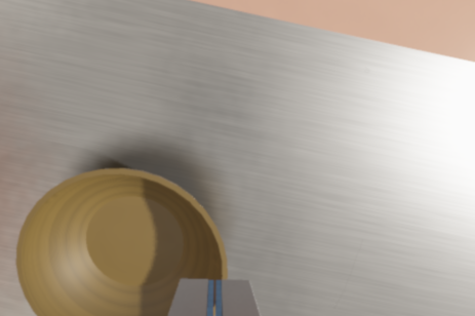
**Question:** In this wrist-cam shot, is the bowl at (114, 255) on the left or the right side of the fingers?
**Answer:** Left

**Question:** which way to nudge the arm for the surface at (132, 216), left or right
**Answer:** Left

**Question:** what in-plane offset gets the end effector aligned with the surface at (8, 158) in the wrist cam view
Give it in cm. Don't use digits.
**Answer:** Thirteen centimetres left, two centimetres up

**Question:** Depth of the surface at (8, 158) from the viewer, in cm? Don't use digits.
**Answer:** Twenty-four centimetres

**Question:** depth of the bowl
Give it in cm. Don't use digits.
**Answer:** Twenty-five centimetres

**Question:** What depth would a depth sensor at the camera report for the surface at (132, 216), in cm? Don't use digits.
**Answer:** Twenty-four centimetres

